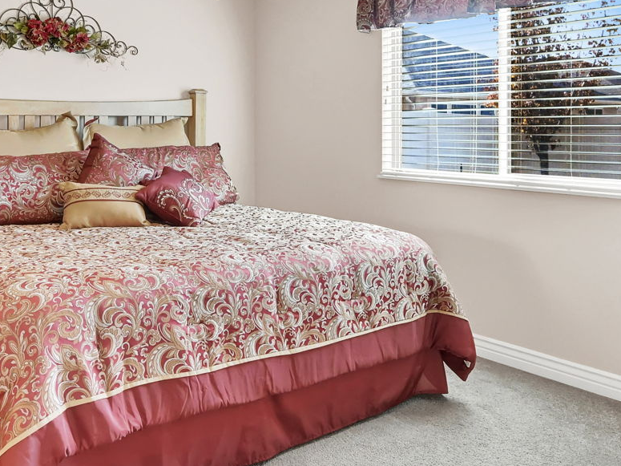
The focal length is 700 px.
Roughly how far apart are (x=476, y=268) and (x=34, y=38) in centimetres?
287

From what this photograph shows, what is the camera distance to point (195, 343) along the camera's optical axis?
2388mm

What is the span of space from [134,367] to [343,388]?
39.1 inches

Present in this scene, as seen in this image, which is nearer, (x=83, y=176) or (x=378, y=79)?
(x=83, y=176)

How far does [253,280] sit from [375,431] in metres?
0.86

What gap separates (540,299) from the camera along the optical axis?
3.64 metres

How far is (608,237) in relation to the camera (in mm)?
3345

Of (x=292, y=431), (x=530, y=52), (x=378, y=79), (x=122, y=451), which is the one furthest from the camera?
(x=378, y=79)

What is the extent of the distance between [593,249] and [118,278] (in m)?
2.22

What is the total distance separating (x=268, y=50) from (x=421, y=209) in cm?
175

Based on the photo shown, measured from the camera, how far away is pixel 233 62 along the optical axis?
197 inches

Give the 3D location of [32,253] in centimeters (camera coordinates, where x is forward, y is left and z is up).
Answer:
(264, 109, -7)

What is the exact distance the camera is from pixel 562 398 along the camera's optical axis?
3422mm

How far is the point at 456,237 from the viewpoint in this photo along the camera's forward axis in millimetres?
3977

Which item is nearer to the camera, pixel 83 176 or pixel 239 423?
pixel 239 423

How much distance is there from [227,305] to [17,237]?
1.15 m

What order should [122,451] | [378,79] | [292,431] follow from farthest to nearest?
[378,79]
[292,431]
[122,451]

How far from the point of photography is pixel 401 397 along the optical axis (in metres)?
3.22

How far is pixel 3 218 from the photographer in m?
3.31

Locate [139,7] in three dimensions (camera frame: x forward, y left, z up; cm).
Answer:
(441, 116, 152)

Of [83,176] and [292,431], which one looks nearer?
[292,431]

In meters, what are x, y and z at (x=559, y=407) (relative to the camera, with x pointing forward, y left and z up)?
(3.31, -1.05, -0.72)

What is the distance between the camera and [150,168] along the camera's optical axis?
377cm
